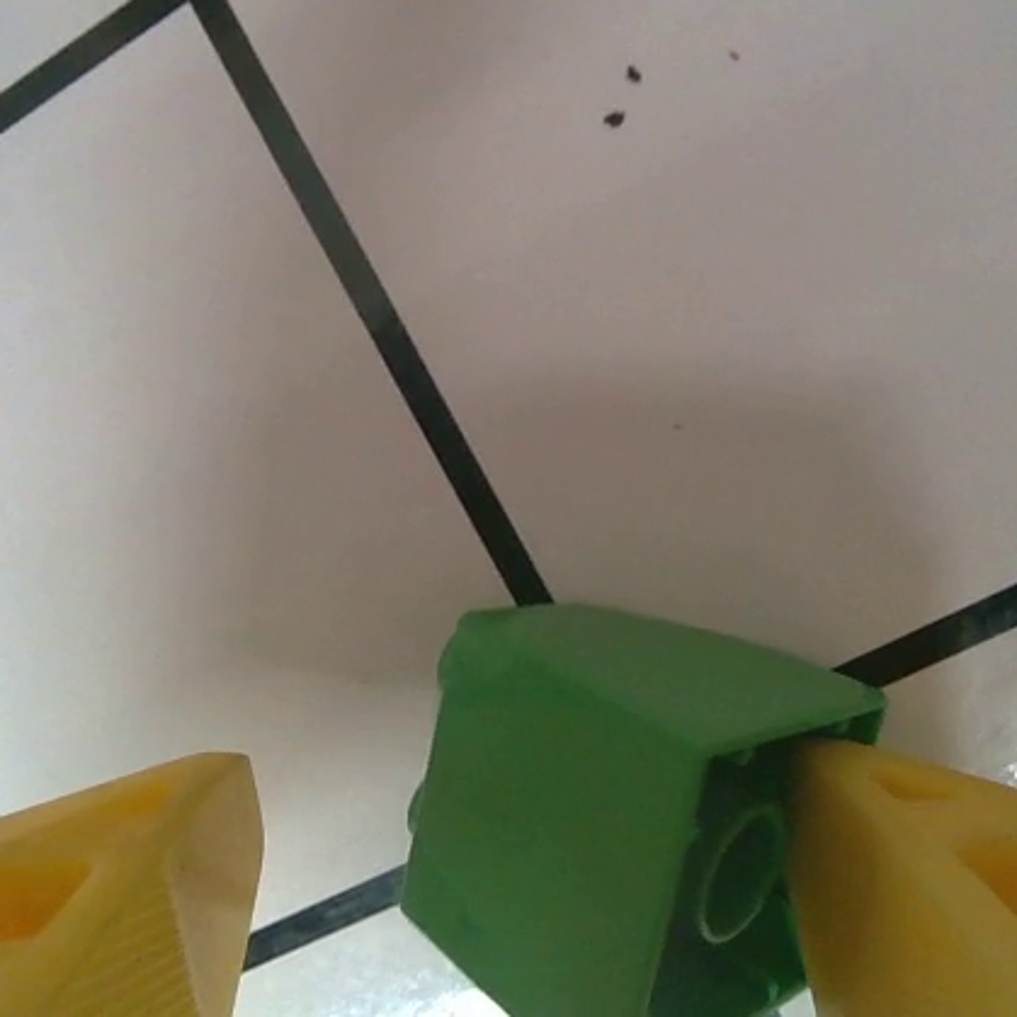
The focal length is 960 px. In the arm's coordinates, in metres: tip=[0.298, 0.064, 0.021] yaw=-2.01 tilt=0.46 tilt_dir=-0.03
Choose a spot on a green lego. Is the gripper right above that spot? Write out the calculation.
Green lego: at (605, 875)
Spot straight below the gripper: (515, 798)
Offset right in the picture ≈ 0.010 m
Offset up in the picture ≈ 0.002 m
Picture right, in the arm's axes = (cos(yaw), sin(yaw)) = (cos(-2.01), sin(-2.01)) = (-0.425, -0.905)
Picture up, in the arm's axes = (-sin(yaw), cos(yaw)) = (0.905, -0.425)
Move = offset right × picture right + offset up × picture up = 0.010 × (-0.425, -0.905) + 0.002 × (0.905, -0.425) = (-0.002, -0.010) m
Target = tip + move = (0.298, 0.064) + (-0.002, -0.010) = (0.296, 0.054) m
Distance to move = √((-0.002)² + (-0.010)²) = 0.010 m
Lined up (within 0.02 m)? 0.010 < 0.02, so yes
